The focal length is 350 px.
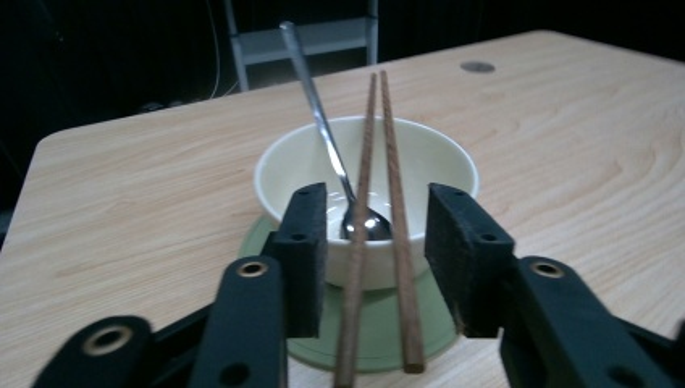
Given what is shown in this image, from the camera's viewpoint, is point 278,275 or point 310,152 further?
point 310,152

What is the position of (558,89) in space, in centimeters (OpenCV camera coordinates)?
(27.3, -13.3, 44.2)

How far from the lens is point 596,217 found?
0.259 metres

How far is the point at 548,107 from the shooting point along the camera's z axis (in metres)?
0.405

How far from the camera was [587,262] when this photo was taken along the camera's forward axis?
22.7 cm

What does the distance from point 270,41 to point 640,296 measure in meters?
1.753

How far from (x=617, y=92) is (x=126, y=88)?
1.814m

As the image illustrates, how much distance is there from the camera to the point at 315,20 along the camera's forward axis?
1.765m

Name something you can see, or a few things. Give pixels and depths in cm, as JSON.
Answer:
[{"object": "cream bowl", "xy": [283, 173], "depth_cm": 22.1}, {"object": "green saucer", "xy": [367, 335], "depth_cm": 18.9}, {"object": "metal spoon", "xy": [323, 133], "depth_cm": 23.3}]

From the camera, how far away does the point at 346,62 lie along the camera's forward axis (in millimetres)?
1998

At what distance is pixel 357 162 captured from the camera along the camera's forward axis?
250mm

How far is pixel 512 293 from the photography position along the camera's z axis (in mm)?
70

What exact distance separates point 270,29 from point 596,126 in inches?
63.42

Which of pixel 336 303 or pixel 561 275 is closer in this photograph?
pixel 561 275

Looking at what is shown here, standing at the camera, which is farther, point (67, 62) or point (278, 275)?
point (67, 62)

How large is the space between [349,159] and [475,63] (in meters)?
0.377

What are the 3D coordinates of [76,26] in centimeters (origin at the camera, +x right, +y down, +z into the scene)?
(-106.4, -67.1, 139.1)

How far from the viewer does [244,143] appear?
0.356 m
